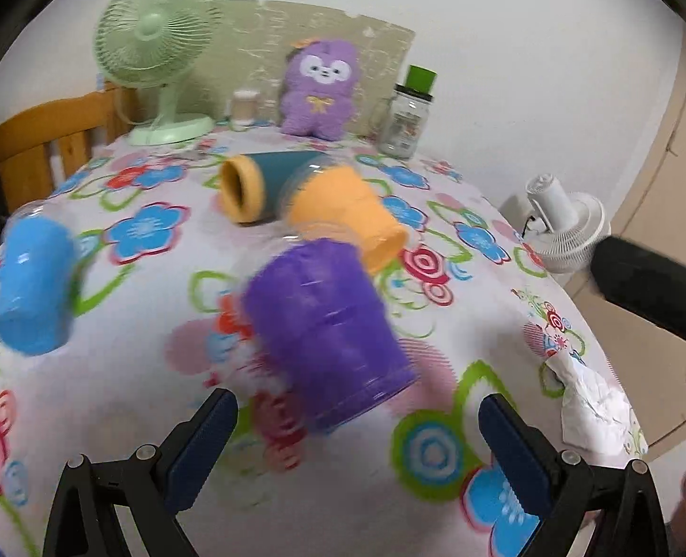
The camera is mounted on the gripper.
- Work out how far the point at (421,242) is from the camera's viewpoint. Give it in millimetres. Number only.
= 292
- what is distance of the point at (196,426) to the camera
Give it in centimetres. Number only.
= 7.7
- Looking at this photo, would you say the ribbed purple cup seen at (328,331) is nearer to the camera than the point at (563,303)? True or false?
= True.
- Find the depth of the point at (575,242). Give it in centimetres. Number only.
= 57.9
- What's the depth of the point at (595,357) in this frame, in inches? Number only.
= 9.0
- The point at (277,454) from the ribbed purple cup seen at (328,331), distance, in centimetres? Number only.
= 6.8
